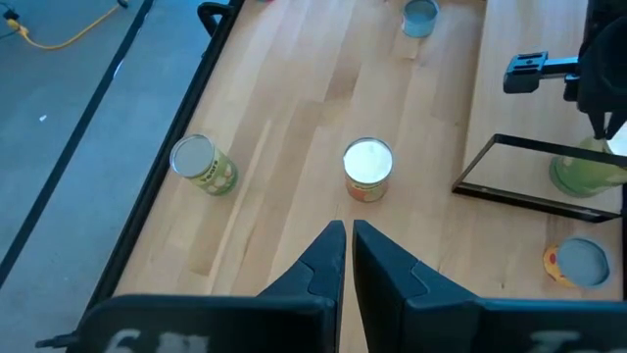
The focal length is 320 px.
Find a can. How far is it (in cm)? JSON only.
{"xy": [199, 161], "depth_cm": 45.9}
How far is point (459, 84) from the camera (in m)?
0.548
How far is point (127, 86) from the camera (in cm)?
172.3
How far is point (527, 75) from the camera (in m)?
0.319
